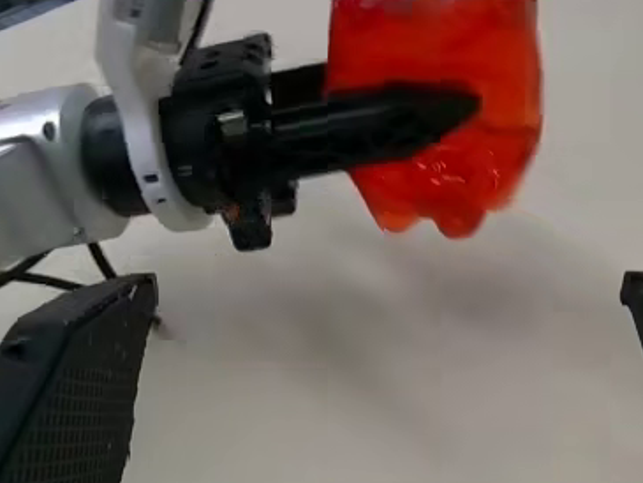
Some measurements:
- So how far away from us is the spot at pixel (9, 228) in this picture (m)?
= 0.247
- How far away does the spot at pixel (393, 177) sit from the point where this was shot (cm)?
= 25.2
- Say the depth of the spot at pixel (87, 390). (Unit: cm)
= 7.9
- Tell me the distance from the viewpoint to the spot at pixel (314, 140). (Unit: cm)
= 23.3
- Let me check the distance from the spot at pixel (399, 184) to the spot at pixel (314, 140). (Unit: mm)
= 39
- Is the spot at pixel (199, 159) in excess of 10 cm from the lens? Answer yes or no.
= Yes.
